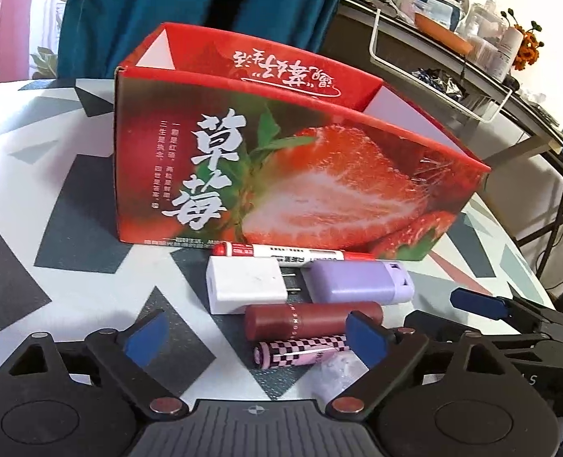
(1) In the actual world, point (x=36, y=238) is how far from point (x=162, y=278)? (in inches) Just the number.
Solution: 4.2
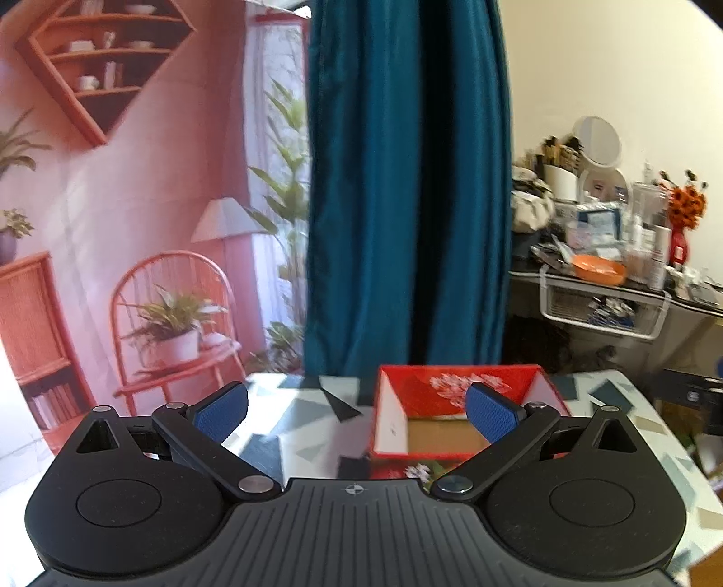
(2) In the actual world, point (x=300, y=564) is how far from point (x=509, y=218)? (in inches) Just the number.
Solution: 31.3
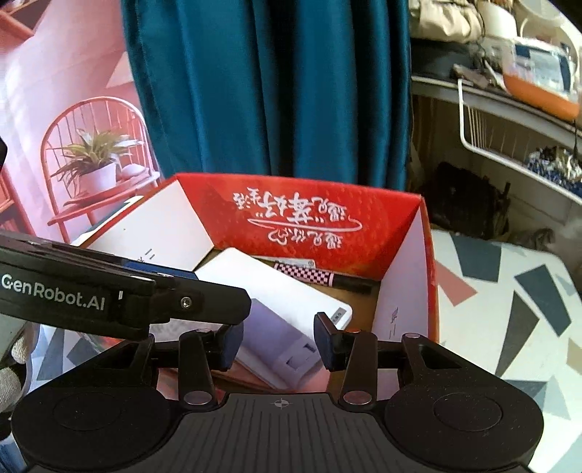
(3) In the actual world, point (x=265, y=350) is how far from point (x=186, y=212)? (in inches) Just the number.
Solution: 8.6
